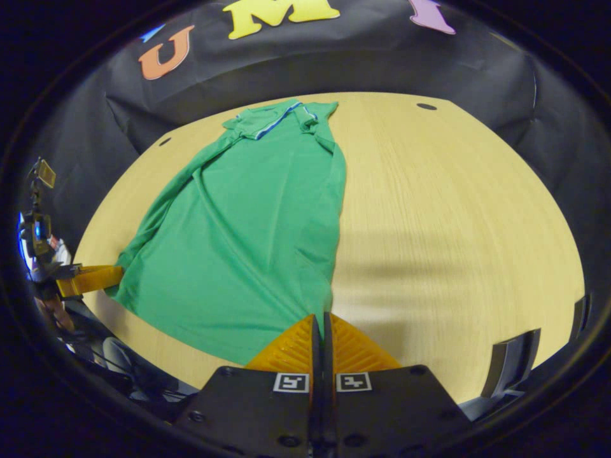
Query: How far into the scene is point <391, 331>, counting from the camera? Reply in plain English.
Result: Roughly 12.9 cm.
Query: Guess how far point <280, 369> is from the lens. Reply in plain English.
Result: 7.4 cm.
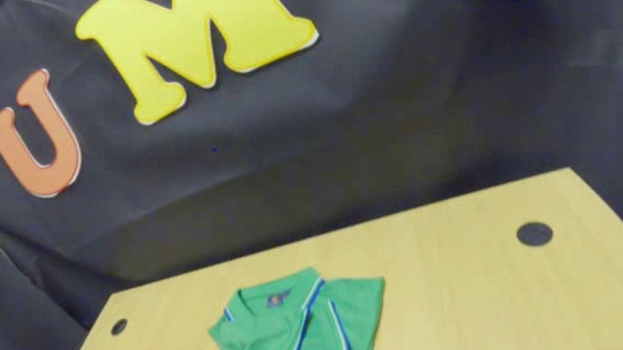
Query: How far into the scene is point <497, 229>, counting from the camera? Reply in plain English.
Result: Roughly 48.6 cm.
Query: Guess how far point <317, 178> is from the lens. Reply in plain English.
Result: 60.6 cm.
